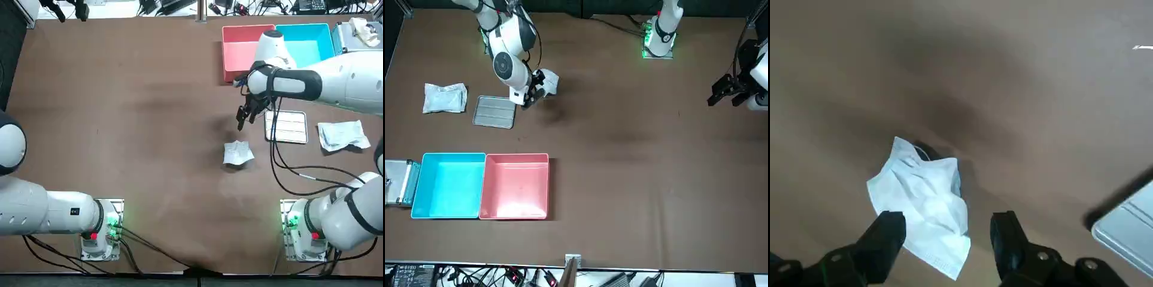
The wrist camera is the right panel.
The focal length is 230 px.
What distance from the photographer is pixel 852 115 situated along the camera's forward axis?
0.30 metres

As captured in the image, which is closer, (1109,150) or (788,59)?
(1109,150)

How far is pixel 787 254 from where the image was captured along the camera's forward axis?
48.9 centimetres

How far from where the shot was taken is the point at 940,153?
11.45 inches

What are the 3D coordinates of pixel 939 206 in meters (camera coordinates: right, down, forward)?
(-0.030, 0.075, 0.286)

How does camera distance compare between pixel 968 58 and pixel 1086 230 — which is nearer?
pixel 968 58

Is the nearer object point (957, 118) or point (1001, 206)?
point (957, 118)

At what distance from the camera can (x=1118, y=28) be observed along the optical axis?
0.641 ft

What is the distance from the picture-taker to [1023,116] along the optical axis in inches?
9.67

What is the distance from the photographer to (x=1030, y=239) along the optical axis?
0.30m

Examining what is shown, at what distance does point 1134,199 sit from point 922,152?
0.810 feet

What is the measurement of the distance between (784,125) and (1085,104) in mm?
408

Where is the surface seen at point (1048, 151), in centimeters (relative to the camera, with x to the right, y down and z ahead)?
(9.3, 0.6, 25.3)

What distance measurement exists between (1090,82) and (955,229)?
20.7cm

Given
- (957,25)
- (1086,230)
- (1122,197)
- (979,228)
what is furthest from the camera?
(979,228)

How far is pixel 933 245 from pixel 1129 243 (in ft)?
0.75

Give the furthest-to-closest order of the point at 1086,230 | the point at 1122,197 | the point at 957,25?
the point at 1086,230
the point at 1122,197
the point at 957,25

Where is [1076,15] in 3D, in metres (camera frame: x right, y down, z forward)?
(0.099, -0.114, 0.199)

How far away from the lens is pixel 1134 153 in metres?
0.23

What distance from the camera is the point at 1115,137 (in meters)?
0.23

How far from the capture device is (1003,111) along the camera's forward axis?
250 mm

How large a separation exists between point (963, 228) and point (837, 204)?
24.5 cm
